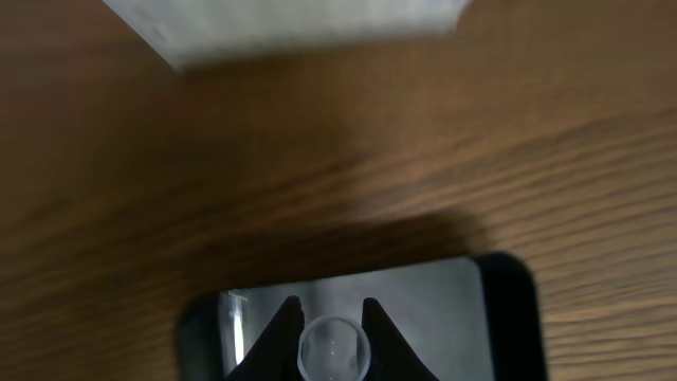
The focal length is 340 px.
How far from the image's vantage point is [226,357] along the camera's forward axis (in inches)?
7.99

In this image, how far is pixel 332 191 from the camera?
216 mm

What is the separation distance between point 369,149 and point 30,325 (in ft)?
0.76

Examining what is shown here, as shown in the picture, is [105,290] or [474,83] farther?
[474,83]

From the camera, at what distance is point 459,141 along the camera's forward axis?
223 mm

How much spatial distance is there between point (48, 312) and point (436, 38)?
296 millimetres

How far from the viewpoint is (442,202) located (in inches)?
8.64

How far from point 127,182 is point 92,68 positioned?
76mm

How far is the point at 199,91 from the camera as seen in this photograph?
0.22 metres

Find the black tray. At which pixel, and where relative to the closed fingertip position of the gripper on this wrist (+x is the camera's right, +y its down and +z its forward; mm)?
(512, 316), offset (99, 33, 89)

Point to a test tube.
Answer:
[333,350]

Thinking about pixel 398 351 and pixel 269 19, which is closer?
pixel 398 351

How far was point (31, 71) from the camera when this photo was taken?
211 millimetres

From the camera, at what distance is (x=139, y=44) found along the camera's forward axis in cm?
21.5

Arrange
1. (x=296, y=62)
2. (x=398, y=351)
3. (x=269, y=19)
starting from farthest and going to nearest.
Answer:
(x=296, y=62)
(x=269, y=19)
(x=398, y=351)

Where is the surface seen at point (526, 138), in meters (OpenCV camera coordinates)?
(0.129, -0.035, 0.226)

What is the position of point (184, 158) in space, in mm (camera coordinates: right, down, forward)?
(-91, -21, 212)

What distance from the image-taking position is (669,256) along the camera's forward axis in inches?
8.87

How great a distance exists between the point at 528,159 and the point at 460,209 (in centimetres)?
5.7
